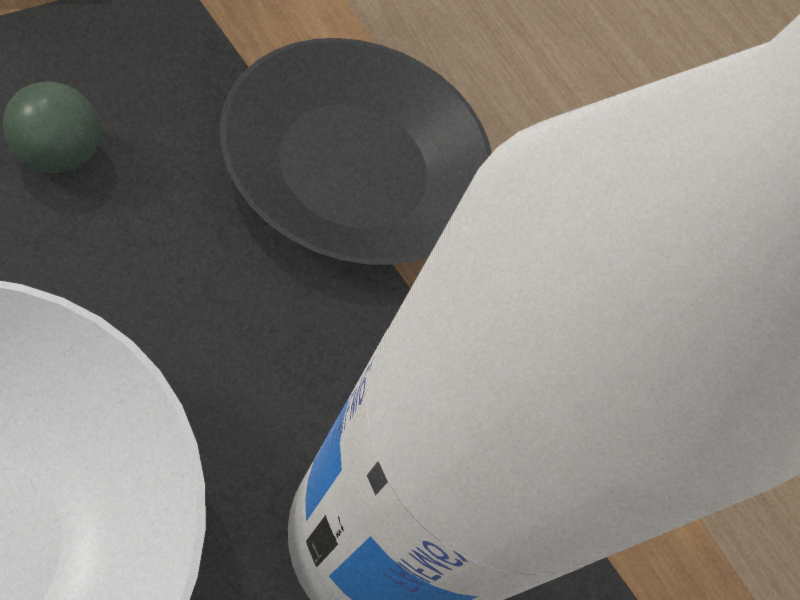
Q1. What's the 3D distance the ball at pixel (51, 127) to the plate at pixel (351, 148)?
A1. 0.155 meters

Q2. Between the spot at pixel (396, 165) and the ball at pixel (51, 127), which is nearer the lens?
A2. the ball at pixel (51, 127)

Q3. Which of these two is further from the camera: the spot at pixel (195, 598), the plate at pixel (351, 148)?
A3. the plate at pixel (351, 148)

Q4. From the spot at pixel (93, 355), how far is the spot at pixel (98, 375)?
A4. 0.009 meters

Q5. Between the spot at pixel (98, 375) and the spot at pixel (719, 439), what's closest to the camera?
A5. the spot at pixel (719, 439)

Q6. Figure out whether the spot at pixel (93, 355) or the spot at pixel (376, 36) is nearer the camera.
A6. the spot at pixel (93, 355)

